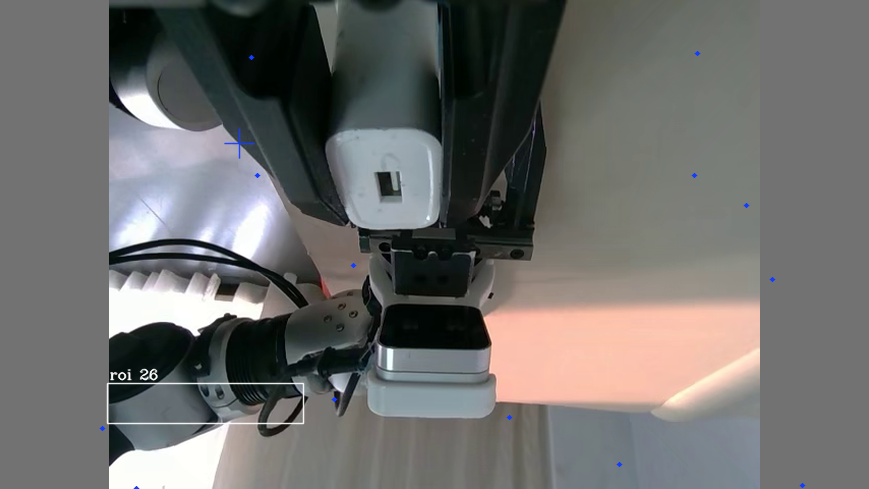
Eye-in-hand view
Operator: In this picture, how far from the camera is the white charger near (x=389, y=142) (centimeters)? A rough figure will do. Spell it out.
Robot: Seven centimetres.
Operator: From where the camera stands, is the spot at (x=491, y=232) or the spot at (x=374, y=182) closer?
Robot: The spot at (x=374, y=182).
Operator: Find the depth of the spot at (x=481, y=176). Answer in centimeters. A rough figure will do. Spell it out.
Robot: Seven centimetres.
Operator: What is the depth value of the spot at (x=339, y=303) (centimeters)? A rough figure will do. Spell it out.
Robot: Twenty-seven centimetres.
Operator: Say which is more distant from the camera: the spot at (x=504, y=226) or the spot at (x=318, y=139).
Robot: The spot at (x=504, y=226).
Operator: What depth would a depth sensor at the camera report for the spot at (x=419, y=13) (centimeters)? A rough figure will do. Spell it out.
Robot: Eight centimetres.
